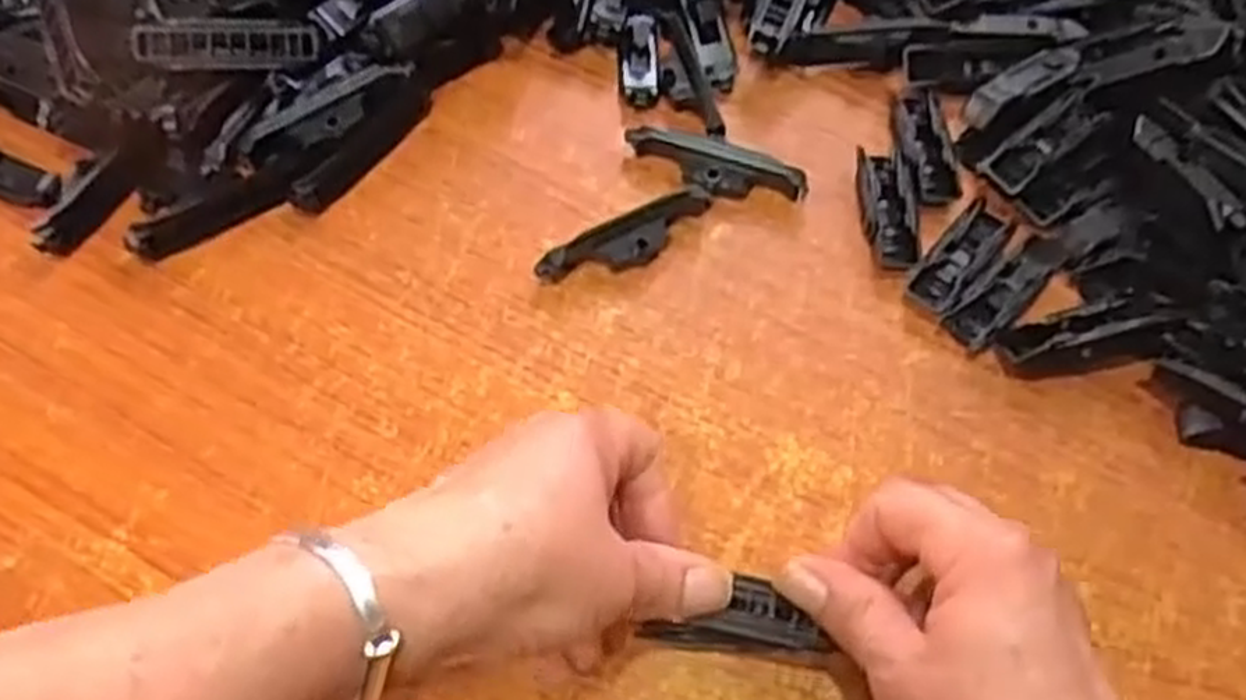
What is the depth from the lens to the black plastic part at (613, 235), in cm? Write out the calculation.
Opposite edges: (537, 277), (712, 199)
Physical span across the line of sight ≈ 8.1 cm
Span in the image = √((712 − 537)² + (277 − 199)²) = 192 px
Focal length ≈ 1110 px
Distance = focal length × physical span ÷ span in the image = 1110 × 8.1 ÷ 192 = 46.8 cm
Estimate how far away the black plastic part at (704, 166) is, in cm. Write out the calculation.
Opposite edges: (624, 132), (804, 195)
Physical span across the line of sight ≈ 8.5 cm
Span in the image = √((804 − 624)² + (195 − 132)²) = 191 px
Distance = focal length × physical span ÷ span in the image = 1110 × 8.5 ÷ 191 = 49.4 cm
